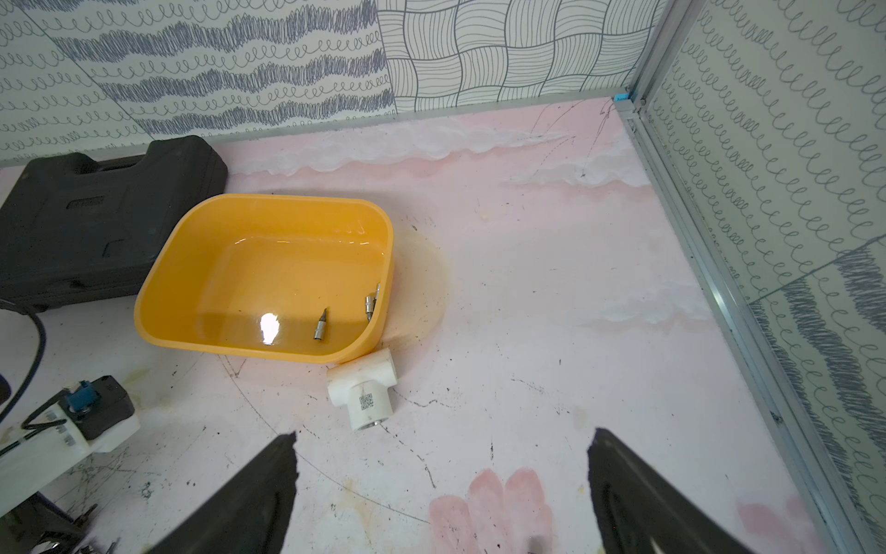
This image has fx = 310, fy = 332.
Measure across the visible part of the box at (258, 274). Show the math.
Real size: about 24.8 cm
Edge pixels: (153, 266), (391, 286)
Size in pixels = sqrt((391 - 153)^2 + (286 - 266)^2) = 239 px
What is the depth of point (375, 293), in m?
0.353
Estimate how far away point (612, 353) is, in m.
0.312
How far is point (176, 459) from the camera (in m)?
0.298
